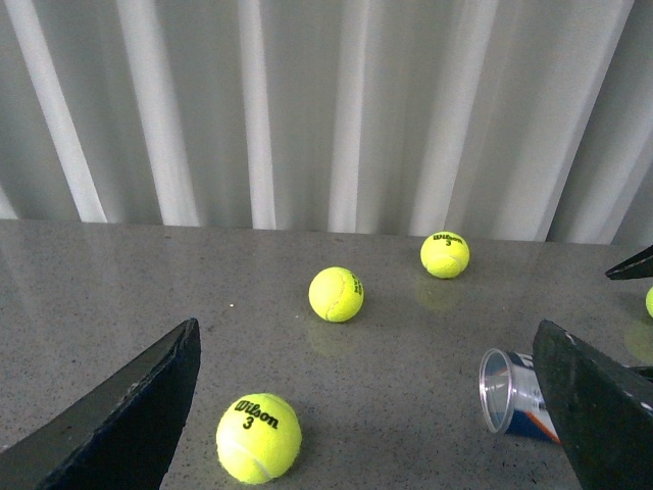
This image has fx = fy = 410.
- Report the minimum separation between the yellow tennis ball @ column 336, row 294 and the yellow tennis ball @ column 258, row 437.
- 15.5 centimetres
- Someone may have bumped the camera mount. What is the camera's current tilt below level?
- 30 degrees
